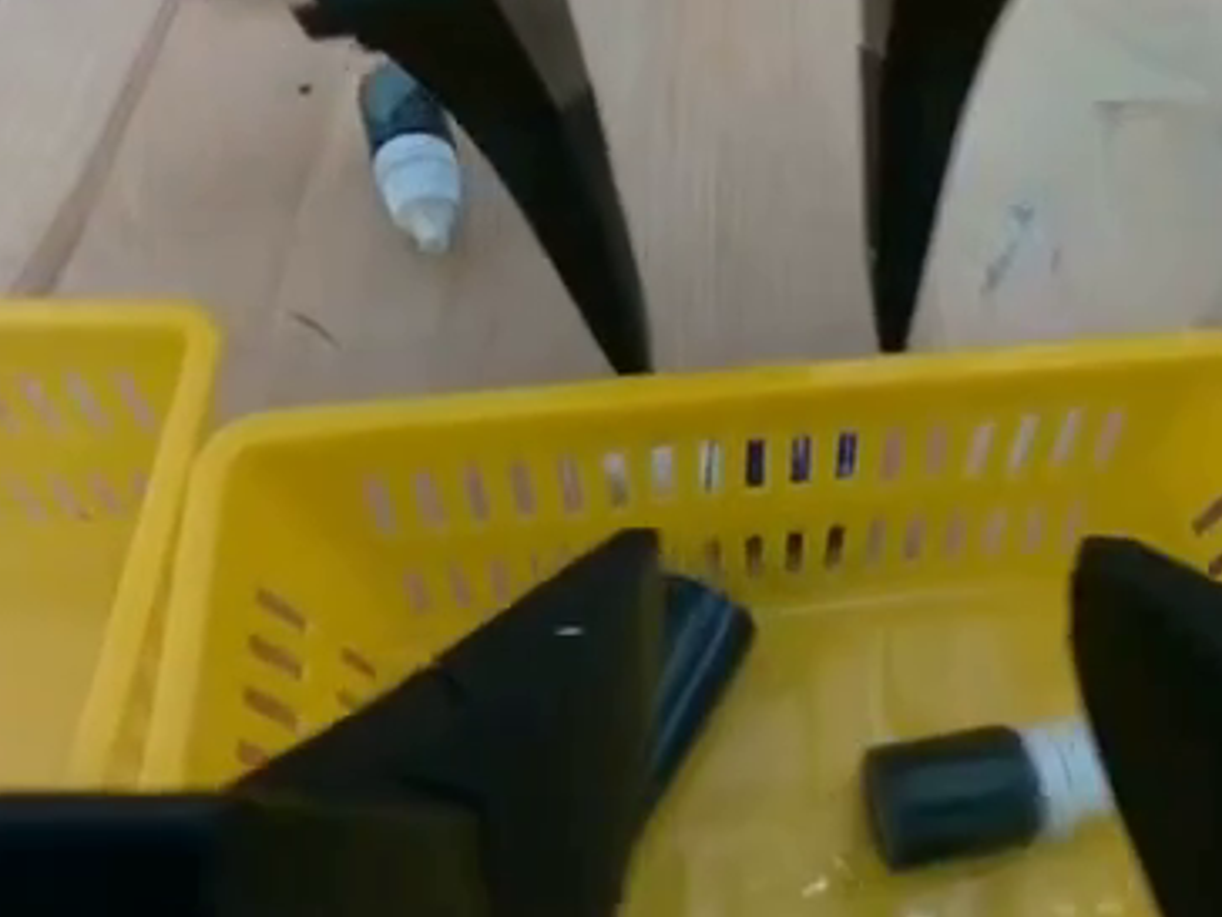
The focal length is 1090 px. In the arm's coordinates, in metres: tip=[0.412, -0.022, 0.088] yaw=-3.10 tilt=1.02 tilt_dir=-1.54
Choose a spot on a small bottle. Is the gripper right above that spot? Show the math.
Small bottle: at (988, 787)
Going straight down, the gripper lands at: (814, 814)
Offset right in the image ≈ 0.025 m
Offset up in the image ≈ 0.001 m
Image right, in the arm's axes = (cos(yaw), sin(yaw)) = (cos(-3.10), sin(-3.10)) = (-0.999, -0.042)
Image up, in the arm's axes = (-sin(yaw), cos(yaw)) = (0.042, -0.999)
Move = offset right * image right + offset up * image up = 0.025 * (-0.999, -0.042) + 0.001 * (0.042, -0.999) = (-0.025, -0.002) m
New position = tip + move = (0.412, -0.022) + (-0.025, -0.002) = (0.387, -0.024) m
Length of the move = sqrt((-0.025)^2 + (-0.002)^2) = 0.025 m
Lined up (within 0.02 m)? 0.025 >= 0.02, so no
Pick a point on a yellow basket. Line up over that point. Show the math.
Yellow basket: at (881, 492)
Going straight down, the gripper lands at: (814, 814)
Offset right in the image ≈ 0.010 m
Offset up in the image ≈ 0.041 m
Image right, in the arm's axes = (cos(yaw), sin(yaw)) = (cos(-3.10), sin(-3.10)) = (-0.999, -0.042)
Image up, in the arm's axes = (-sin(yaw), cos(yaw)) = (0.042, -0.999)
Move = offset right * image right + offset up * image up = 0.010 * (-0.999, -0.042) + 0.041 * (0.042, -0.999) = (-0.008, -0.041) m
New position = tip + move = (0.412, -0.022) + (-0.008, -0.041) = (0.404, -0.063) m
Length of the move = sqrt((-0.008)^2 + (-0.041)^2) = 0.042 m
Lined up before the move (within 0.02 m)? 0.042 >= 0.02, so no
